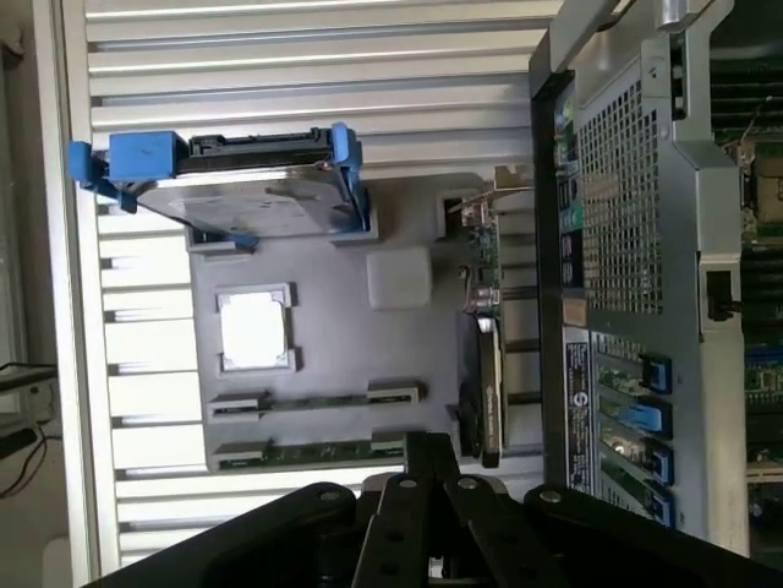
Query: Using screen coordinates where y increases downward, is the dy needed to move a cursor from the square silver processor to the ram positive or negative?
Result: positive
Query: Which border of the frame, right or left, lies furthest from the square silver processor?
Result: right
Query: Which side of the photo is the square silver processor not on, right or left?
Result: right
